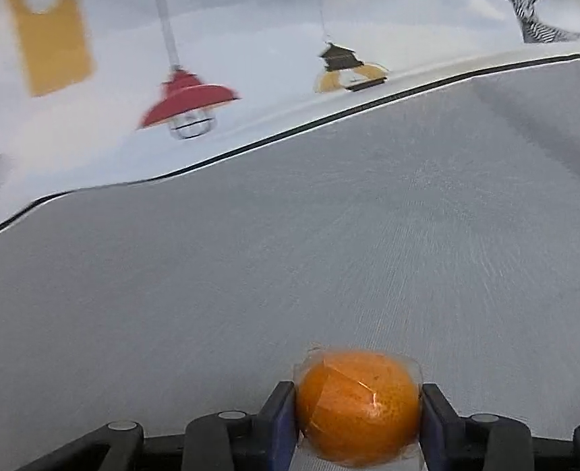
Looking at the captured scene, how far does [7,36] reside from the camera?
1.157ft

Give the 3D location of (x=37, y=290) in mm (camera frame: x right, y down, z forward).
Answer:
(-165, 32, 294)

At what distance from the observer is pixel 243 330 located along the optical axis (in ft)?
0.90

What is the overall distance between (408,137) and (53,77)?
297 mm

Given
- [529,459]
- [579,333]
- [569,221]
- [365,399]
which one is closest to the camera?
[529,459]

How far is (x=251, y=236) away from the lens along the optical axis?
31.4cm

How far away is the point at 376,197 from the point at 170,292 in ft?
0.48

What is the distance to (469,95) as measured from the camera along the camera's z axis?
0.39 metres

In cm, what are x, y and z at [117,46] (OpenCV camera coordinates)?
(-15.0, -16.0, 38.7)

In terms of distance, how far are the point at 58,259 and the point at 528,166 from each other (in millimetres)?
339

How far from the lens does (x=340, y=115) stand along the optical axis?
379 mm

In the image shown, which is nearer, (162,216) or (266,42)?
(162,216)

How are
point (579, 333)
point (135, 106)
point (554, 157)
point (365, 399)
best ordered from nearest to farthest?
1. point (365, 399)
2. point (579, 333)
3. point (554, 157)
4. point (135, 106)

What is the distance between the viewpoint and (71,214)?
33.0cm

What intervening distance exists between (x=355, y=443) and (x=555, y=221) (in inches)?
10.41

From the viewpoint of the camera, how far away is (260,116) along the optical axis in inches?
15.10

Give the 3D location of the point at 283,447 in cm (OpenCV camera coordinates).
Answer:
(-0.2, 4.7, 10.4)

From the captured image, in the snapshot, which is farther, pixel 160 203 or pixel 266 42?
pixel 266 42

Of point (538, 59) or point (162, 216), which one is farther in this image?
point (538, 59)

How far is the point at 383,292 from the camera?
0.28 m

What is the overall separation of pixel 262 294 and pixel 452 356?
11.3 cm

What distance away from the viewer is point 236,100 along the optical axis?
0.39 metres

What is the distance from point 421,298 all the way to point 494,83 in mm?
229
